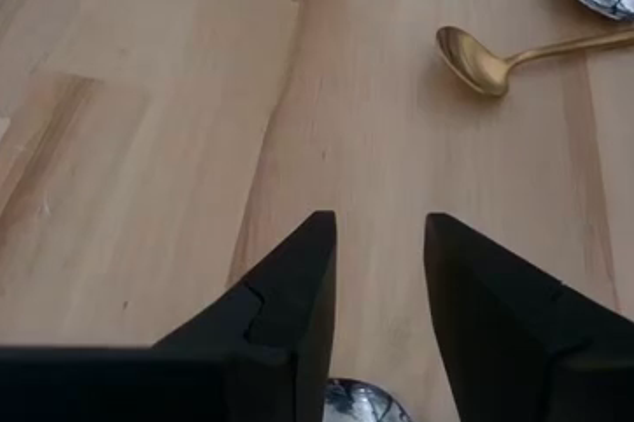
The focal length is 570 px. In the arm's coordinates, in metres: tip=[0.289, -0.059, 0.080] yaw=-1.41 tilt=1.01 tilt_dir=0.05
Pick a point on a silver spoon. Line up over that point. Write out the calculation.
Silver spoon: at (368, 419)
Going straight down, the gripper lands at: (324, 369)
Offset right in the image ≈ 0.013 m
Offset up in the image ≈ -0.015 m
Image right, in the arm's axes = (cos(yaw), sin(yaw)) = (cos(-1.41), sin(-1.41)) = (0.160, -0.987)
Image up, in the arm's axes = (-sin(yaw), cos(yaw)) = (0.987, 0.160)
Move = offset right × image right + offset up × image up = 0.013 × (0.160, -0.987) + (-0.015) × (0.987, 0.160) = (-0.013, -0.015) m
Target = tip + move = (0.289, -0.059) + (-0.013, -0.015) = (0.276, -0.074) m
Length of the move = √((-0.013)² + (-0.015)²) = 0.01985 m
Lined up to begin with (within 0.02 m)? 0.01985 < 0.02, so yes
